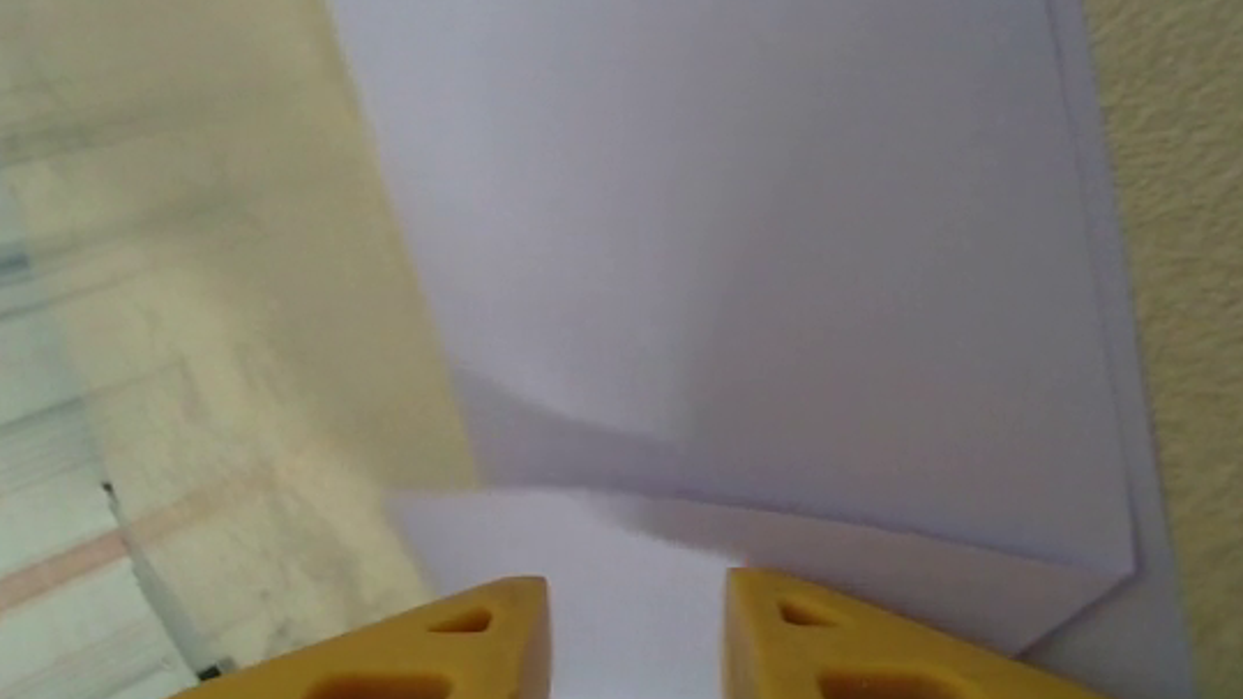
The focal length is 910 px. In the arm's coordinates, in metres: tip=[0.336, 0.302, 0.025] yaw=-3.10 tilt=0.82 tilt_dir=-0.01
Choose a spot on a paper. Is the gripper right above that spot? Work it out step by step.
Paper: at (709, 19)
Going straight down, the gripper lands at: (738, 546)
Error right in the image: about -0.005 m
Error up in the image: about 0.058 m
Image right, in the arm's axes = (cos(yaw), sin(yaw)) = (cos(-3.10), sin(-3.10)) = (-0.999, -0.042)
Image up, in the arm's axes = (-sin(yaw), cos(yaw)) = (0.042, -0.999)
Move = error right * image right + error up * image up = -0.005 * (-0.999, -0.042) + 0.058 * (0.042, -0.999) = (0.007, -0.058) m
Goal = tip + move = (0.336, 0.302) + (0.007, -0.058) = (0.343, 0.244) m
Distance to move = sqrt(0.007^2 + (-0.058)^2) = 0.058 m
Lined up (within 0.02 m)? 0.058 >= 0.02, so no
